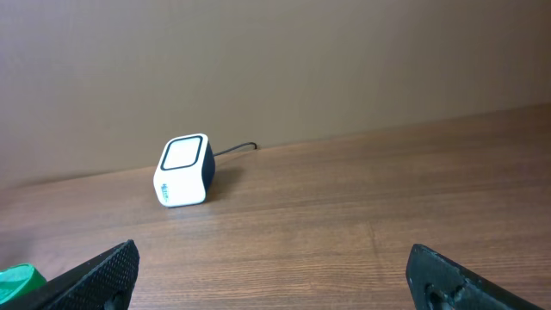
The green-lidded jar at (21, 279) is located 33.2 cm from the end effector's fingertips.
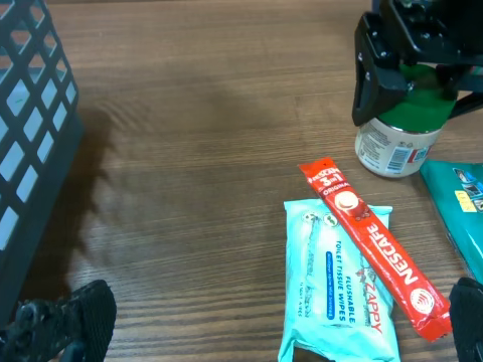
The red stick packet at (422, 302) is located 14.0 cm from the end effector's fingertips.
